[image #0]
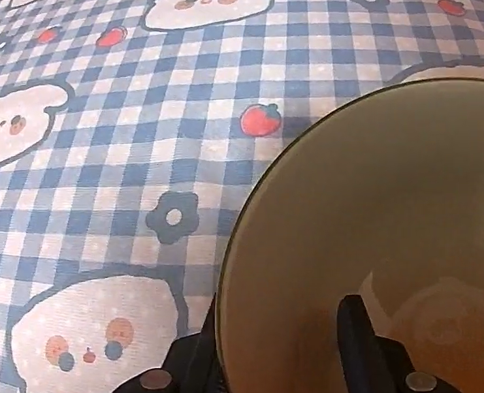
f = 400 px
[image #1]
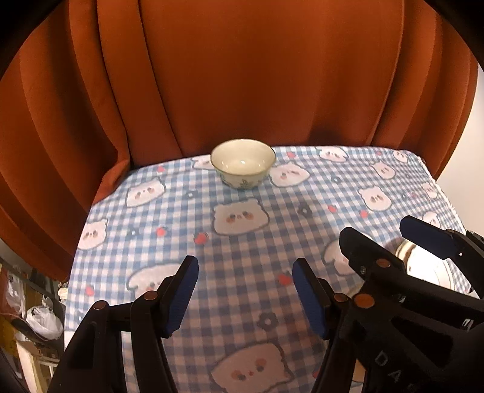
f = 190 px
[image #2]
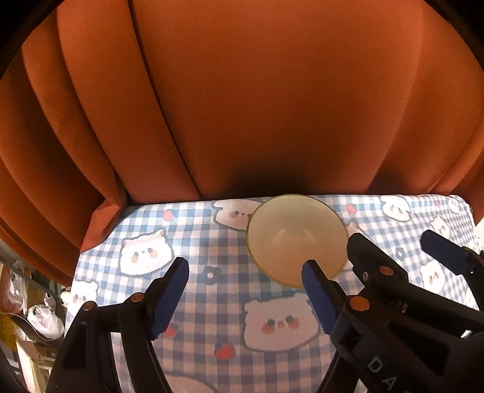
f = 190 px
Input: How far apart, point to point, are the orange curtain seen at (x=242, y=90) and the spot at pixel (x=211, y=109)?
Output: They're about 42 millimeters apart.
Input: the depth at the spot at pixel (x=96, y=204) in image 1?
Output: It's roughly 366 millimeters from the lens.
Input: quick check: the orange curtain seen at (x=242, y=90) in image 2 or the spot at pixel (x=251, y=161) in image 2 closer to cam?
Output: The orange curtain seen at (x=242, y=90) in image 2 is closer to the camera.
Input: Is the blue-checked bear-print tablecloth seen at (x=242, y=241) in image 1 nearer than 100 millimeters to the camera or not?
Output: No.
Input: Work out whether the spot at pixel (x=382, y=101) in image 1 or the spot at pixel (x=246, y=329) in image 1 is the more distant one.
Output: The spot at pixel (x=382, y=101) in image 1 is further away.
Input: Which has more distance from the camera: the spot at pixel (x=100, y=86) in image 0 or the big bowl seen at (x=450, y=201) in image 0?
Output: The spot at pixel (x=100, y=86) in image 0 is farther.
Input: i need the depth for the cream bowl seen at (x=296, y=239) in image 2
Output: About 251 millimeters from the camera.
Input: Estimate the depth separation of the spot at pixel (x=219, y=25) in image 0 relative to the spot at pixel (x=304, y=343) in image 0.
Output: I'd say 163 millimeters.
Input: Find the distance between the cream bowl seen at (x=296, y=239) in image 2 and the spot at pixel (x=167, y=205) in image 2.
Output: 232 millimeters
